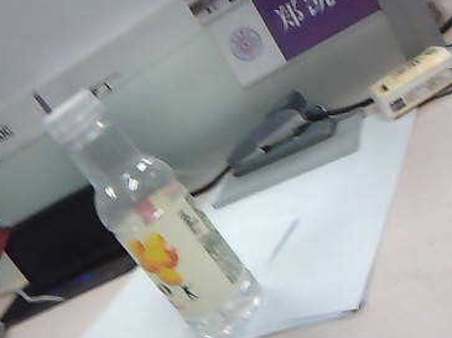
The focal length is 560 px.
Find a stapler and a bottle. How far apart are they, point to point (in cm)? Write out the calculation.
Stapler: pixel (289, 129), depth ≈ 63.4 cm
Bottle: pixel (154, 218), depth ≈ 39.0 cm
Difference across the image ≈ 15.5 cm
Depth difference = 63.4 - 39.0 = 24.4 cm
Distance = √(difference across the image² + depth difference²) = √(15.5² + 24.4²) = 28.9 cm
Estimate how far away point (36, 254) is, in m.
0.801
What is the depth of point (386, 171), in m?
0.490
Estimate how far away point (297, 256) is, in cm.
46.3
